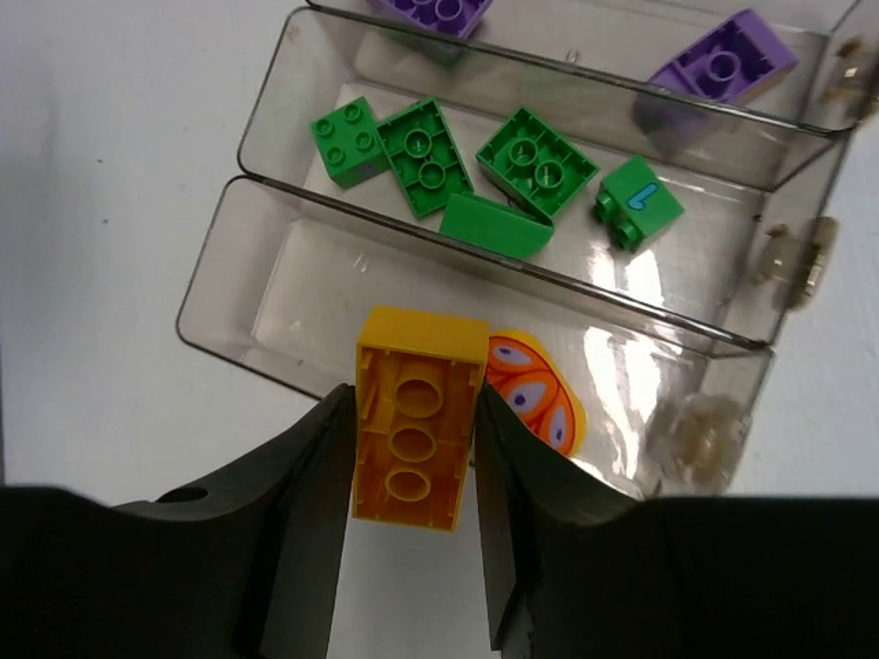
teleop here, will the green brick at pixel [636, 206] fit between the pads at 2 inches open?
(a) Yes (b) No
a
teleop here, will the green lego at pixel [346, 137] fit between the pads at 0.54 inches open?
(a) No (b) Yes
a
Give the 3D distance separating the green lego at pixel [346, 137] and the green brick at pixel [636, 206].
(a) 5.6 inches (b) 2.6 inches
a
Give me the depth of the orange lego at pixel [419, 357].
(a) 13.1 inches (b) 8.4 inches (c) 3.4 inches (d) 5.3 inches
d
